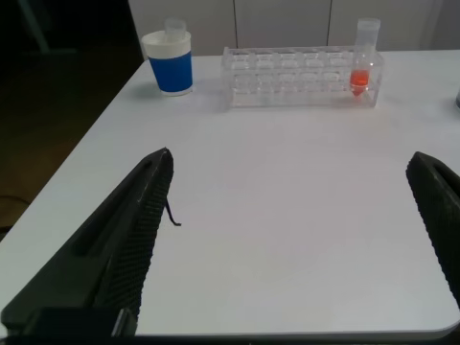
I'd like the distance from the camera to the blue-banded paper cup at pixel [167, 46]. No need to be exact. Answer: 48 centimetres
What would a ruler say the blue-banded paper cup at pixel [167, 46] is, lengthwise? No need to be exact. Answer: 11 centimetres
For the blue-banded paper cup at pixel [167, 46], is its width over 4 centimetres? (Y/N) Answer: Y
